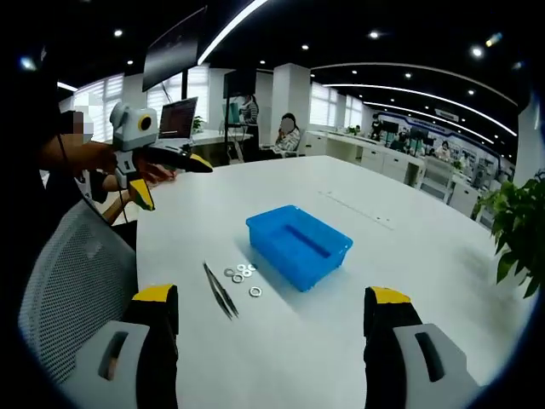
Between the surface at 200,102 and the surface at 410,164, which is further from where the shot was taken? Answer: The surface at 200,102
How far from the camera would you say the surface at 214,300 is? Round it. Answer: Approximately 23cm
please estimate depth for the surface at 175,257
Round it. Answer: Approximately 30cm
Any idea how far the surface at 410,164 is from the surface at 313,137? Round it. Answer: Approximately 191cm
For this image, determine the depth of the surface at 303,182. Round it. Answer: Approximately 69cm
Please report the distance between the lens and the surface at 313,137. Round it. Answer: Approximately 327cm
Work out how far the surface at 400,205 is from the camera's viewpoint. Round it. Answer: Approximately 56cm
